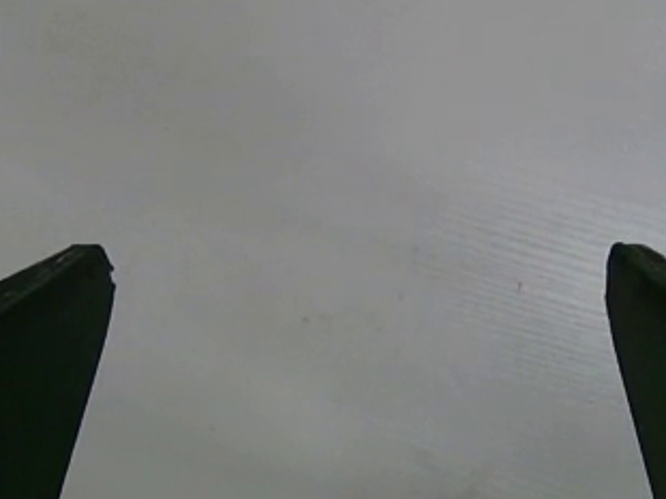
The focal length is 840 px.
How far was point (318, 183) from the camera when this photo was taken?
1.181ft

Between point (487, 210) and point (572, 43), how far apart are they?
0.09 metres

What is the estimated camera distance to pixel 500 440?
1.140 ft

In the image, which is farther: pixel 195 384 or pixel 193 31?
pixel 193 31

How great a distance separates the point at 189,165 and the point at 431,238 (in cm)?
10.8

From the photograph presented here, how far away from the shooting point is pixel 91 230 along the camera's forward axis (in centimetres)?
35.3

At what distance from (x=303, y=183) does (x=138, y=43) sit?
9.5cm

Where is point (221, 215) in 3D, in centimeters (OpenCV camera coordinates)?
(-4.6, -1.5, 35.6)

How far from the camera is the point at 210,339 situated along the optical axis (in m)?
0.35

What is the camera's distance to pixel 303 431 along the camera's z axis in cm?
34.4

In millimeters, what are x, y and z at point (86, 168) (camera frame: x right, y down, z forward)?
(-103, -35, 357)

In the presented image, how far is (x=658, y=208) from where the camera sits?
0.36 meters

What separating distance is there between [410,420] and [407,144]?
117 mm

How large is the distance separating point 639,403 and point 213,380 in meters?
0.23

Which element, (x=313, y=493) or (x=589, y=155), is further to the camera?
(x=589, y=155)

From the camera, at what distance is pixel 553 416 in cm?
35.0

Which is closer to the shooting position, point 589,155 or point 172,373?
point 172,373

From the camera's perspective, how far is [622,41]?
0.38 meters

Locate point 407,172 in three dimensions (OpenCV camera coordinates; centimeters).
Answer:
(3.3, -3.4, 36.3)

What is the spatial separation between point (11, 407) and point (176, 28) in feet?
0.91

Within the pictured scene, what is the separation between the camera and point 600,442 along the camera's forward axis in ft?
1.15
